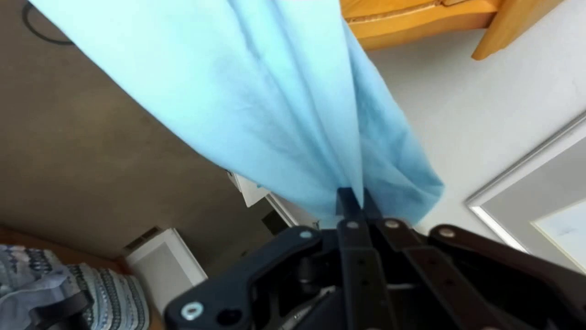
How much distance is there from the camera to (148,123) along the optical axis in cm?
173.1

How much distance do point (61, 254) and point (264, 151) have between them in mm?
2235

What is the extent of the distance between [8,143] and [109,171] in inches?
19.35

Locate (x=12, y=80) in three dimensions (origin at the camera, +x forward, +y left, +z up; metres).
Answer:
(1.194, 1.005, 0.307)

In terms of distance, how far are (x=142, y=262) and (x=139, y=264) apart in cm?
2.4

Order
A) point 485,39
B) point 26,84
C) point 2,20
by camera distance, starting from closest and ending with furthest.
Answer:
point 485,39, point 2,20, point 26,84

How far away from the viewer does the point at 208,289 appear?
9.3 centimetres

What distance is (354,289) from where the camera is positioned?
86 millimetres

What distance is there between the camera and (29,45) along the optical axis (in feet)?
3.785

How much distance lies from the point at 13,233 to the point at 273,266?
6.757 feet

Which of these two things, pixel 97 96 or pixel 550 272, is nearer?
pixel 550 272

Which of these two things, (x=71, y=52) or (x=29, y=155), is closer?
(x=71, y=52)

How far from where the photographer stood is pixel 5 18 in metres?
1.062

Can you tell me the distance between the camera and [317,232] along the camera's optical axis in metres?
0.123

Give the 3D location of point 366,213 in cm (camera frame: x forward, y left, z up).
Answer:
(14.0, -3.0, -1.9)

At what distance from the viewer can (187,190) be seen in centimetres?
239.8

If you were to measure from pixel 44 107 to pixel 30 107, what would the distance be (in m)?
0.044

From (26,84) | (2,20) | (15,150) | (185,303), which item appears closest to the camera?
(185,303)

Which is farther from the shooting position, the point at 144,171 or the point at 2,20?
the point at 144,171

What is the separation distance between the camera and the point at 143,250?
255.0 cm

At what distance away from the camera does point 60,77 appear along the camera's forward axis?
1.292 m

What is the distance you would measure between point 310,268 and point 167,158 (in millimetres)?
2057

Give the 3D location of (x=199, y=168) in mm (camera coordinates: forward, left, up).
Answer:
(2304, 658, -13)
